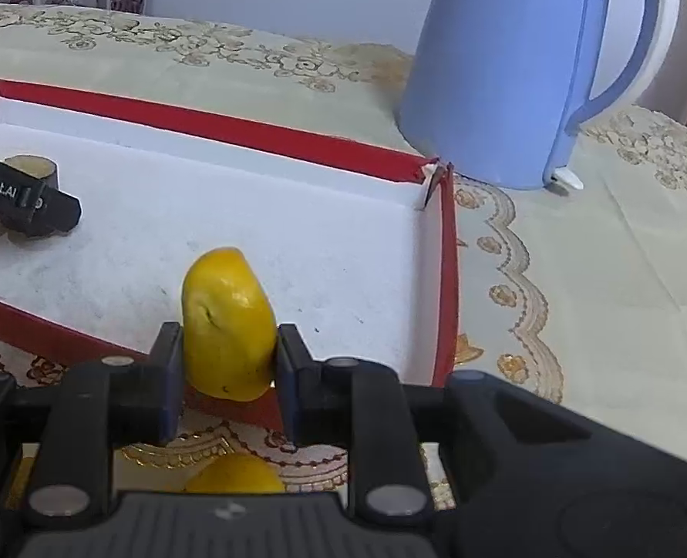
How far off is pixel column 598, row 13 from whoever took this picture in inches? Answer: 14.2 inches.
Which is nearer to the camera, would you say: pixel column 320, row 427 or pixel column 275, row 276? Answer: Pixel column 320, row 427.
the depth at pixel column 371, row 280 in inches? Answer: 12.3 inches.
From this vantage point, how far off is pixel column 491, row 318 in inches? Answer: 12.4 inches.
